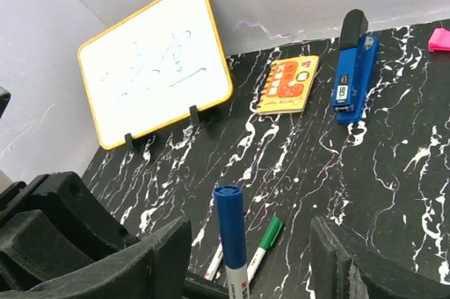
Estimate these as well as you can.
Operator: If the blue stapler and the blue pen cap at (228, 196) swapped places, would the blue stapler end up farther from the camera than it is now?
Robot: no
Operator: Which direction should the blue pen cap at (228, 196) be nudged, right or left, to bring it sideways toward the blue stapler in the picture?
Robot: right
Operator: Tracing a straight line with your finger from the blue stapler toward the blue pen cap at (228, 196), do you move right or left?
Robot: left
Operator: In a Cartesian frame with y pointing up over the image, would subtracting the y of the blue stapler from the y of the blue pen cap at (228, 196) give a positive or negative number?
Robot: negative
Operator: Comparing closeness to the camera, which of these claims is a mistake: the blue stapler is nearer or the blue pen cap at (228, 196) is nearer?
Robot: the blue stapler is nearer
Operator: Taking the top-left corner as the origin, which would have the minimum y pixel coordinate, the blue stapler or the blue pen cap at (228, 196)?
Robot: the blue stapler
